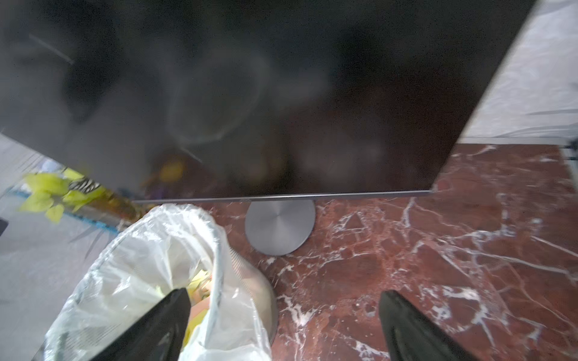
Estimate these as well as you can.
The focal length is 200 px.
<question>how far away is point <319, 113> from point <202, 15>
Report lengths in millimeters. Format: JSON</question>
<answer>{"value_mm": 121}</answer>
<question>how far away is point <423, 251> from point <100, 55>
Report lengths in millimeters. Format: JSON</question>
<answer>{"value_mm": 556}</answer>
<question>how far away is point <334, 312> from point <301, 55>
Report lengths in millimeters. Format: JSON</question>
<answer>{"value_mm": 426}</answer>
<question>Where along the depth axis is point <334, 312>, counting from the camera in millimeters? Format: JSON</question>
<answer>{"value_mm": 406}</answer>
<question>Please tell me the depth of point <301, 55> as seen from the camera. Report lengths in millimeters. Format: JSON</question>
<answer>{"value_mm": 159}</answer>
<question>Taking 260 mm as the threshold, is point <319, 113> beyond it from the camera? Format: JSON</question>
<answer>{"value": false}</answer>
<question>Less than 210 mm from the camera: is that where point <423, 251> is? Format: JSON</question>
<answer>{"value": false}</answer>
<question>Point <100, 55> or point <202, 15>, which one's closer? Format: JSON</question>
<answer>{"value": "point <202, 15>"}</answer>
